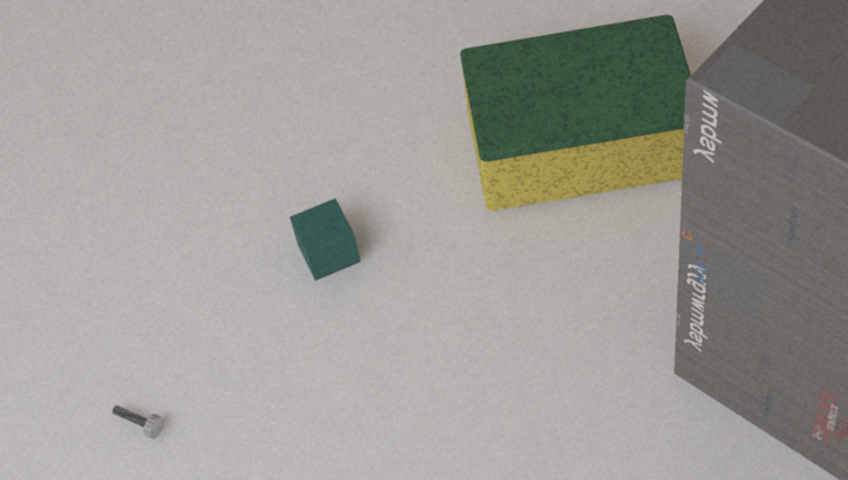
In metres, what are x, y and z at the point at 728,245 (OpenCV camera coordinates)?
(0.101, 0.002, 0.529)

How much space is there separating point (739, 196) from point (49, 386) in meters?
0.301

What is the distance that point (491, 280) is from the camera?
657mm

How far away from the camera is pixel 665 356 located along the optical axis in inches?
24.70

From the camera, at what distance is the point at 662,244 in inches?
25.93

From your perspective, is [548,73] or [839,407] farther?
[548,73]

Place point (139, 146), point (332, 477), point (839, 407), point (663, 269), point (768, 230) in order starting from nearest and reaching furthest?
point (768, 230)
point (839, 407)
point (332, 477)
point (663, 269)
point (139, 146)

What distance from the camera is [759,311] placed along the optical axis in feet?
1.787

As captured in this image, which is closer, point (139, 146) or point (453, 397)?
point (453, 397)

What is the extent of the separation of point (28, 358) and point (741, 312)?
29.5cm

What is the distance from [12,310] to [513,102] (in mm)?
229

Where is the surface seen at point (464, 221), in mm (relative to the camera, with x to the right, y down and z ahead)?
(17, -8, 676)

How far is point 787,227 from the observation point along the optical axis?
498 mm

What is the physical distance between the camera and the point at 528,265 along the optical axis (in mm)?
660

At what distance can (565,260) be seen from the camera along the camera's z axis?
65.9 cm

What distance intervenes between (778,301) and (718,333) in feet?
0.154

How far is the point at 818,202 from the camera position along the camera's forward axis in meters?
0.477
